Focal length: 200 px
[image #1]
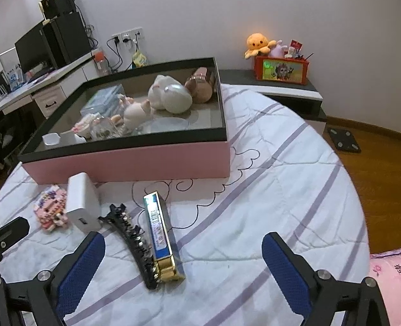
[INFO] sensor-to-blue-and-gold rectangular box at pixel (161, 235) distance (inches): 5.6
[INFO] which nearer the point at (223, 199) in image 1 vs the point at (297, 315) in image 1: point at (297, 315) in image 1
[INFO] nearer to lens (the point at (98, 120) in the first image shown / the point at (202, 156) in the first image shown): point at (202, 156) in the first image shown
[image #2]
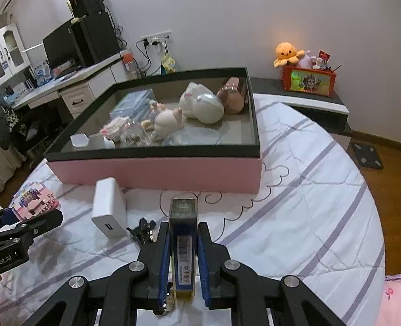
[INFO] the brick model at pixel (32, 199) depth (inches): 5.8
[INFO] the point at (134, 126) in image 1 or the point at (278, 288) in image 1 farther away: point at (134, 126) in image 1
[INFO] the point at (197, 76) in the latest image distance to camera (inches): 13.6
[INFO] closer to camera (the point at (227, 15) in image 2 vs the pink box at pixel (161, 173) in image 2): pink box at pixel (161, 173) in image 2
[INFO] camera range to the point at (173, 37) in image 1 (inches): 44.8
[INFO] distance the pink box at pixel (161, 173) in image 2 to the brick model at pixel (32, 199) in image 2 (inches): 5.7
